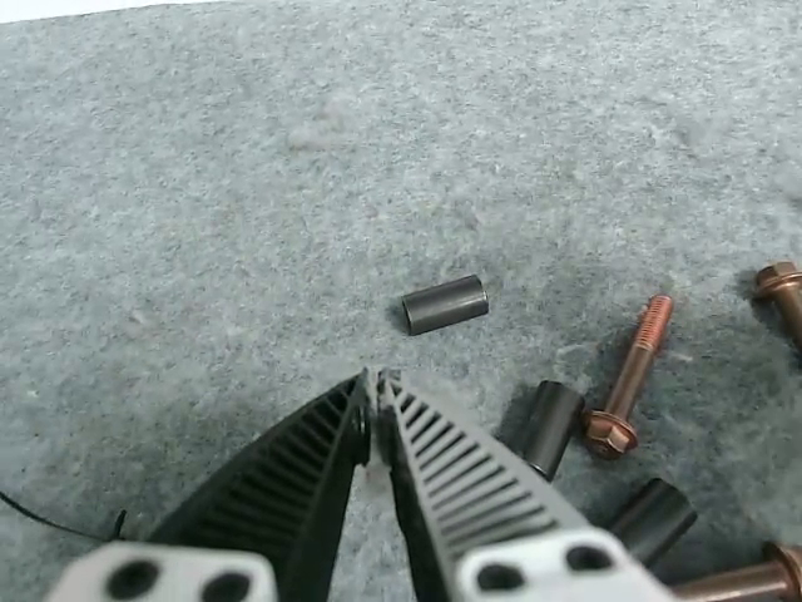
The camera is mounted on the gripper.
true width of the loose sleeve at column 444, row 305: 1.7 centimeters.
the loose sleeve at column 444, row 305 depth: 22.7 centimeters.
